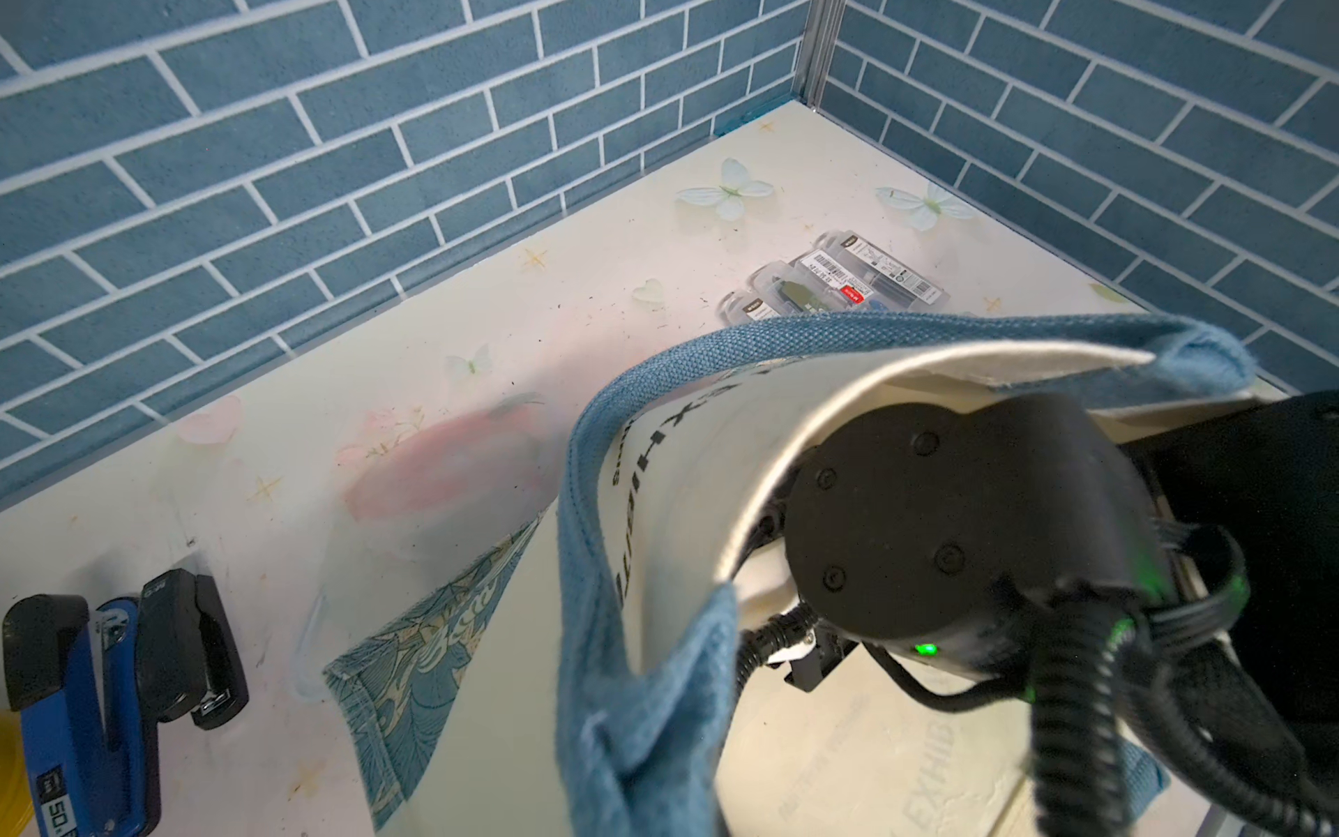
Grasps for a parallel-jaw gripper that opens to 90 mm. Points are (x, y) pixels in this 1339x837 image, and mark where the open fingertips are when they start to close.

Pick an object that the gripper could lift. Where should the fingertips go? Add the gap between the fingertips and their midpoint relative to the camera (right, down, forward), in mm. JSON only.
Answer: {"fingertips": [[142, 729], [262, 656]], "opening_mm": 75, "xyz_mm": [-302, 151, 313]}

